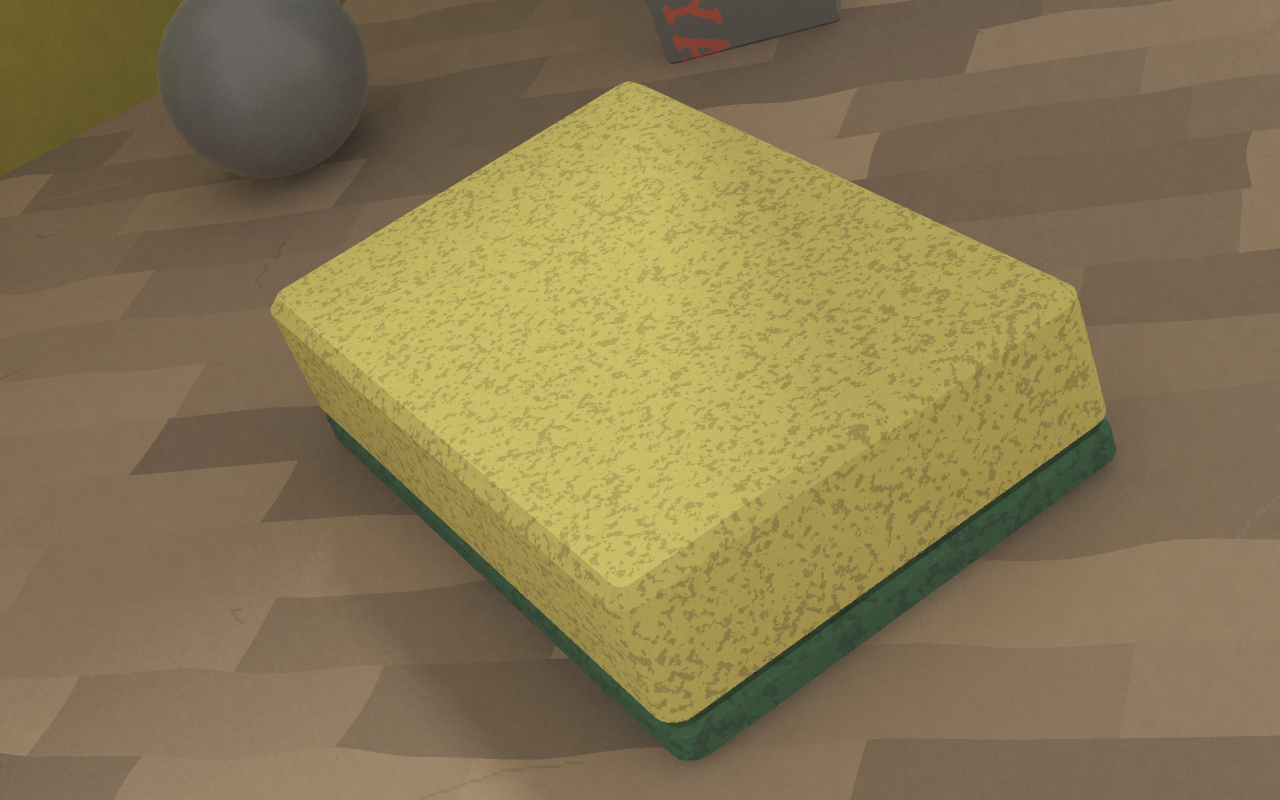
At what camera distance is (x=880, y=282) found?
281mm

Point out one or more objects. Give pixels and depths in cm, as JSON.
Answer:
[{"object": "ball", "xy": [263, 82], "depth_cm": 40.8}]

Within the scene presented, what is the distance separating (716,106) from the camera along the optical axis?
400mm

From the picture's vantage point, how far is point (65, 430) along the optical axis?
0.38 m

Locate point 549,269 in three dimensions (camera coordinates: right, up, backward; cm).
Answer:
(-1.4, 2.0, -31.2)

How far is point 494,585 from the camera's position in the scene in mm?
302

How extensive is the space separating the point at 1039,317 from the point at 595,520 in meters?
0.06

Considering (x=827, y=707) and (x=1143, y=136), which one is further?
(x=1143, y=136)

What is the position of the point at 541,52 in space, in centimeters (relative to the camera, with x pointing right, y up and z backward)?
(-2.1, 7.4, -44.5)

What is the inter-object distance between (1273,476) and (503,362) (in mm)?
106

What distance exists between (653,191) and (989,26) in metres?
0.10

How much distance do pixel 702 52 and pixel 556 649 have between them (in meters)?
0.17

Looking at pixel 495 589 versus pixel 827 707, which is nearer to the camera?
pixel 827 707

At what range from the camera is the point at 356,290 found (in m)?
0.33

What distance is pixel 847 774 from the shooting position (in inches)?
9.96

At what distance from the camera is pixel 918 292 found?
27.6cm

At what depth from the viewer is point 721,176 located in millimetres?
317

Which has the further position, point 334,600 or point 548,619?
point 334,600
